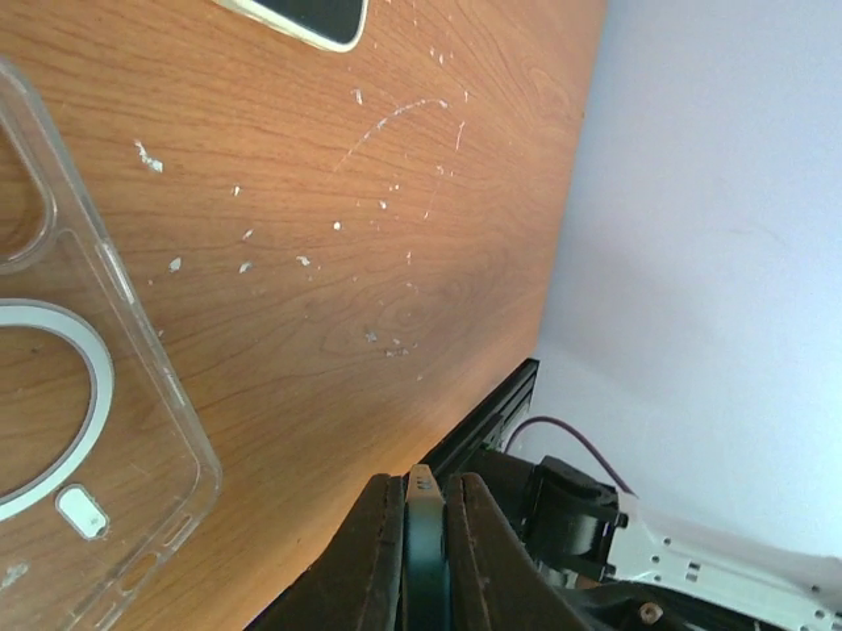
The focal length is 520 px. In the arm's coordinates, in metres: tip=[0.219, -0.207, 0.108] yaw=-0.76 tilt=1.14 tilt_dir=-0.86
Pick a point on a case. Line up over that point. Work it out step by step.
Case: pixel (80, 551)
Going straight down, the gripper lands at: (69, 371)
Offset right in the image: about -0.016 m, ignoring height (the point only appears right of the landing spot because of the viewpoint)
Offset up in the image: about -0.055 m
Image right, in the arm's axes = (cos(yaw), sin(yaw)) = (cos(-0.76), sin(-0.76)) = (0.725, -0.689)
Image up, in the arm's axes = (-sin(yaw), cos(yaw)) = (0.689, 0.725)
Move = offset right * image right + offset up * image up = -0.016 * (0.725, -0.689) + (-0.055) * (0.689, 0.725) = (-0.049, -0.029) m
Target = tip + move = (0.219, -0.207) + (-0.049, -0.029) = (0.170, -0.236) m
Distance to move = sqrt((-0.049)^2 + (-0.029)^2) = 0.057 m
Lined up to begin with (within 0.02 m)? 0.057 >= 0.02, so no
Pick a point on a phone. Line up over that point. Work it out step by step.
Phone: pixel (329, 25)
Going straight down, the gripper lands at: (69, 371)
Offset right in the image: about 0.110 m
Offset up in the image: about 0.077 m
Image right, in the arm's axes = (cos(yaw), sin(yaw)) = (cos(-0.76), sin(-0.76)) = (0.725, -0.689)
Image up, in the arm's axes = (-sin(yaw), cos(yaw)) = (0.689, 0.725)
Move = offset right * image right + offset up * image up = 0.110 * (0.725, -0.689) + 0.077 * (0.689, 0.725) = (0.133, -0.020) m
Target = tip + move = (0.219, -0.207) + (0.133, -0.020) = (0.352, -0.227) m
Distance to move = sqrt(0.133^2 + (-0.020)^2) = 0.134 m
Lined up to begin with (within 0.02 m)? 0.134 >= 0.02, so no
